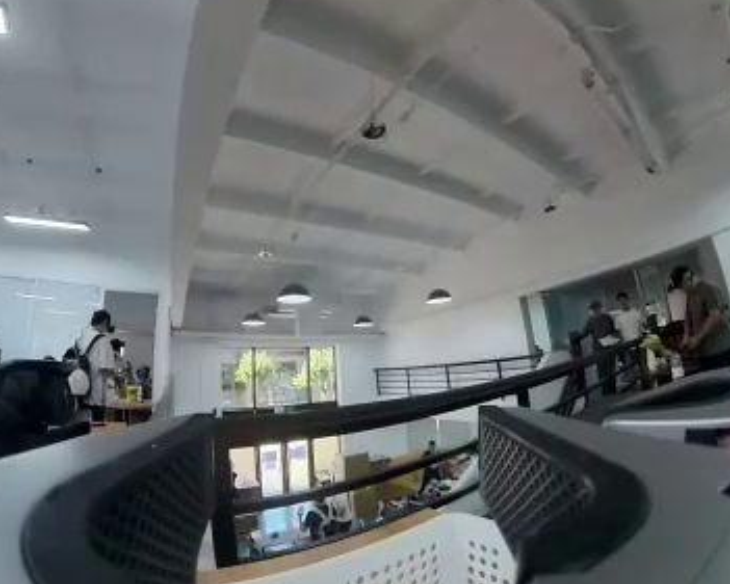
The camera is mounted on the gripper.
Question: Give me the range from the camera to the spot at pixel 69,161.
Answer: 9.2 ft

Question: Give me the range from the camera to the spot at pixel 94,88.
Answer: 6.6 ft

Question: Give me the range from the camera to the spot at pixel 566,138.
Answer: 11.2 ft

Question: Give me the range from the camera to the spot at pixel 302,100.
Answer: 9.1 ft

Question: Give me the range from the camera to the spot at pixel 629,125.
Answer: 9.1 ft

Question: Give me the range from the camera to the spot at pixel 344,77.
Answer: 8.3 ft

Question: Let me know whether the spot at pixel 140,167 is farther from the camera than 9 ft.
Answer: Yes

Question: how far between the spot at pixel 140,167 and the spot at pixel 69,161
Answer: 3.2 ft

